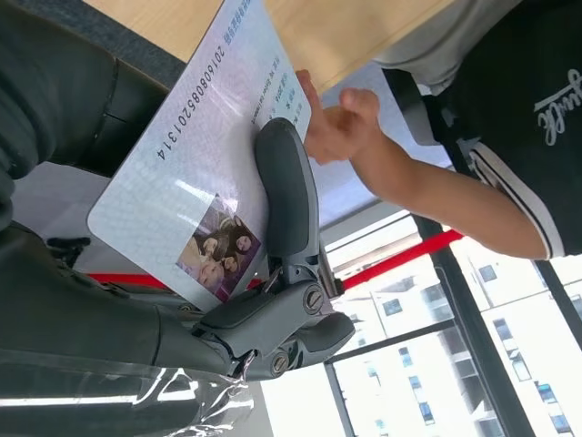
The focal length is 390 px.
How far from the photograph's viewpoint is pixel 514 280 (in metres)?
3.308

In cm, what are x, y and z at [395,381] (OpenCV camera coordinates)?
(95.2, 149.6, 356.5)

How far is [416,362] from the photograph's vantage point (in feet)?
11.588

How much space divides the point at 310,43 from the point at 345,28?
47 mm

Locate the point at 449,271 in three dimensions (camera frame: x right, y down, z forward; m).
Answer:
(1.387, 0.467, 3.433)

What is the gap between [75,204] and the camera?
2.203 m

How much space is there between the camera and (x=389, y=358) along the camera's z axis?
12.000 feet

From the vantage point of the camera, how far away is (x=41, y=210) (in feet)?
7.086

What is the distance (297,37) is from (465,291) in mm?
3304

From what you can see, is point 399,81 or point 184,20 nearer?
point 184,20

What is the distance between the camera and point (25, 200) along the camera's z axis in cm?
202.8

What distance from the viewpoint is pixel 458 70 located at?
82.6 centimetres

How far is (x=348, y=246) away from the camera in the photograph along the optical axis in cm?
415.9

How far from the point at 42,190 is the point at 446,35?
2.034m

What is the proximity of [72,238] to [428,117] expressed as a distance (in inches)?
96.15

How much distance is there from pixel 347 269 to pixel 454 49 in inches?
136.19

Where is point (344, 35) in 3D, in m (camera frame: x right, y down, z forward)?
(0.069, -0.238, 0.513)

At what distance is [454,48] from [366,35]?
0.329 m

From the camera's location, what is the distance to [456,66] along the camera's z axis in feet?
2.690
